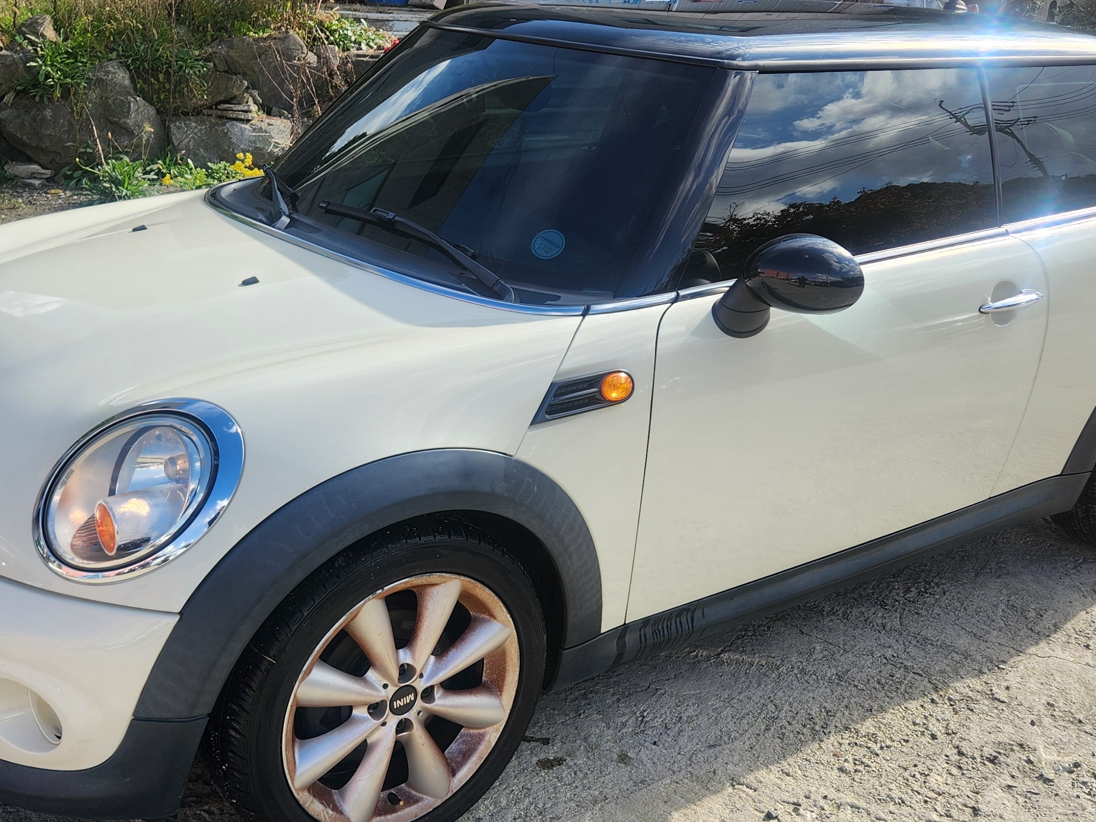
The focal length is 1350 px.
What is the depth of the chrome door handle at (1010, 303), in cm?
307.0
